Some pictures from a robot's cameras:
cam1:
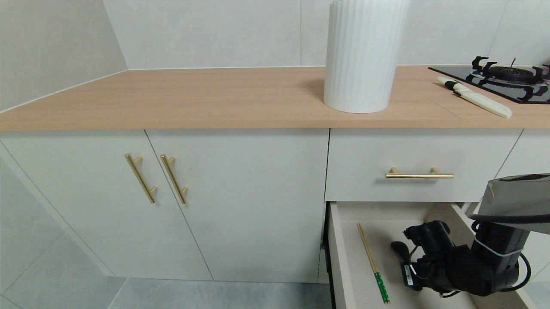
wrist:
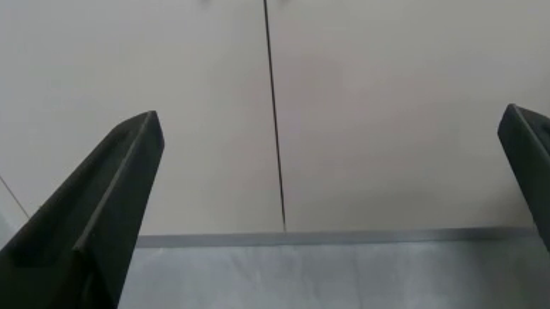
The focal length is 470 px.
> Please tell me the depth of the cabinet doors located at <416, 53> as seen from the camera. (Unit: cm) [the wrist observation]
49 cm
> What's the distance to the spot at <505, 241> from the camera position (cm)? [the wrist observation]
83 cm
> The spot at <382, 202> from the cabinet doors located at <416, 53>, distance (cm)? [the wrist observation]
27 cm
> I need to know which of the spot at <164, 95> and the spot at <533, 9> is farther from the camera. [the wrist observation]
The spot at <164, 95>
